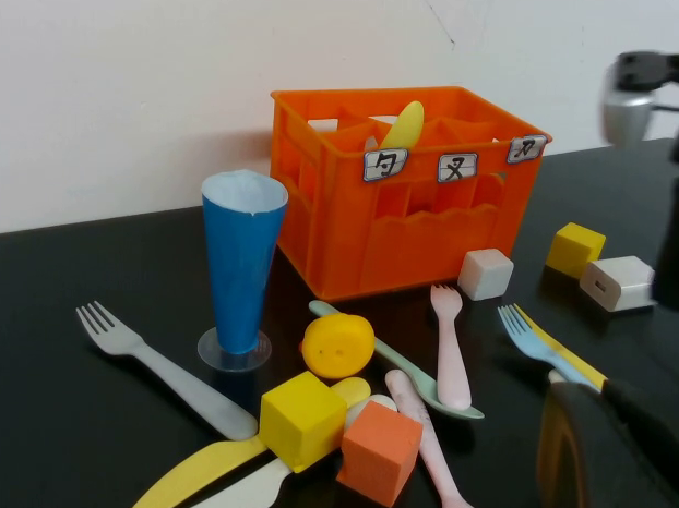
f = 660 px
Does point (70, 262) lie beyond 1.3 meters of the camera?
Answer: no
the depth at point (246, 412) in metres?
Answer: 0.408 meters
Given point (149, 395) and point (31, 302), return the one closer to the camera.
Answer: point (149, 395)
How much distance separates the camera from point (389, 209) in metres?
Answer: 0.522 meters
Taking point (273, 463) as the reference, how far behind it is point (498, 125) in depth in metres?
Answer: 0.218 meters
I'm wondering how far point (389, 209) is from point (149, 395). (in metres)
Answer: 0.227 meters
